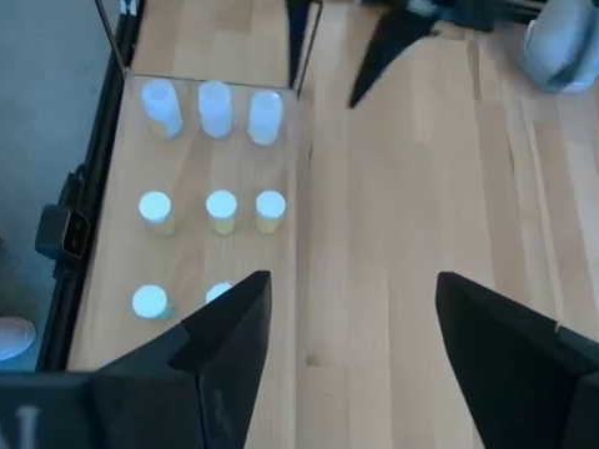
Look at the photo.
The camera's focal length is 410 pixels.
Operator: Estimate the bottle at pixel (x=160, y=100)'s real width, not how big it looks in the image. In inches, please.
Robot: roughly 1.2 in
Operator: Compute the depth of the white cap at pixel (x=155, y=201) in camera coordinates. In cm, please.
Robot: roughly 35.2 cm
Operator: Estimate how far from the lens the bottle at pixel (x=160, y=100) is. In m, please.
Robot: roughly 0.387 m
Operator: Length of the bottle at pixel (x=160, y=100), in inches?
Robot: roughly 2.5 in
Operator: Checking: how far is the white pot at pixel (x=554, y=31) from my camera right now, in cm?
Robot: roughly 56.1 cm
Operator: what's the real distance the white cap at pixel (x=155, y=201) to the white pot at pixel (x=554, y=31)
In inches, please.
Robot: roughly 22.8 in
